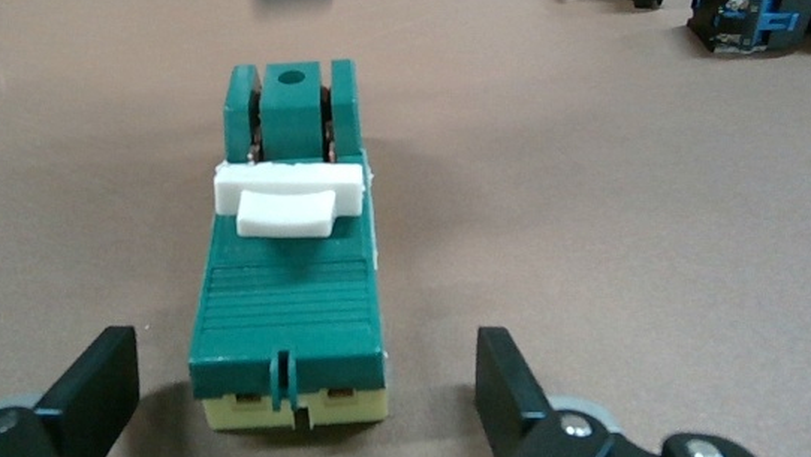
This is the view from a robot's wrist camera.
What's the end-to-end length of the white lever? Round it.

about 4 centimetres

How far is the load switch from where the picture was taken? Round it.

about 14 centimetres

